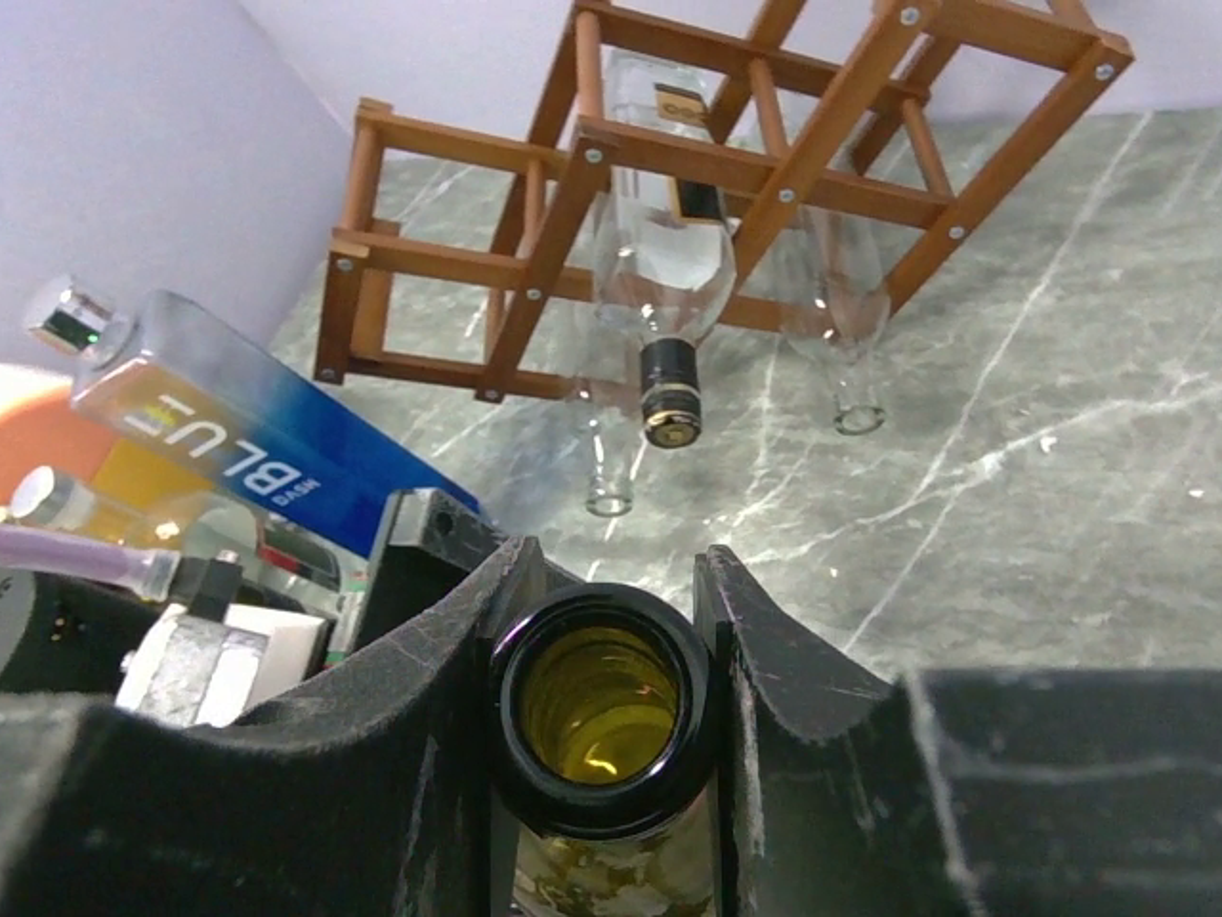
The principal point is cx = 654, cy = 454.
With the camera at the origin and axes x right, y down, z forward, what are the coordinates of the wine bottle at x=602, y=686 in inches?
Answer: (-0.3, 1.3, 4.7)
